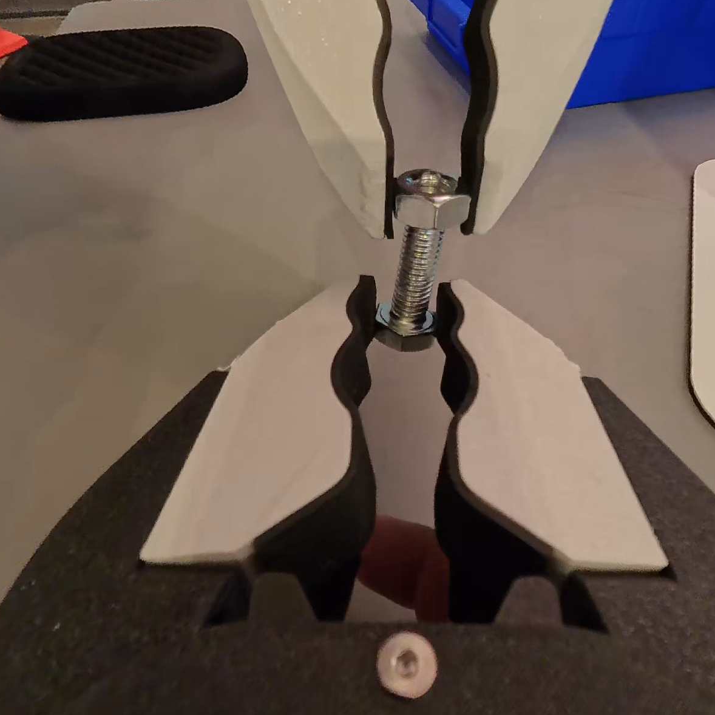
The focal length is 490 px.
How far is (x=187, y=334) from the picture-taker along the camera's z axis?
239 mm

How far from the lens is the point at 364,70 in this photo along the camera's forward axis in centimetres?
9.1

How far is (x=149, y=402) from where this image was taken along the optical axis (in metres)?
0.218

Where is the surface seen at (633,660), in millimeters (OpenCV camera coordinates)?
(28, 31, 49)

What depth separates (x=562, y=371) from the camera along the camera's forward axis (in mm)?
91

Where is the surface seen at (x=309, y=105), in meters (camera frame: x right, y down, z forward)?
(-0.009, -0.051, 0.097)

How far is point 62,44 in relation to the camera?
410mm

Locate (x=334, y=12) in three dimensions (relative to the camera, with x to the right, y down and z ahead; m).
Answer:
(-0.004, -0.064, 0.087)

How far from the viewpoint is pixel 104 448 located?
20.6 cm

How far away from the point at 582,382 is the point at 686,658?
1.83 inches

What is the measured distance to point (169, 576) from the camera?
6.5 centimetres

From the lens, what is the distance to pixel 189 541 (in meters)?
0.068

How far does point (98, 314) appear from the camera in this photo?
250mm
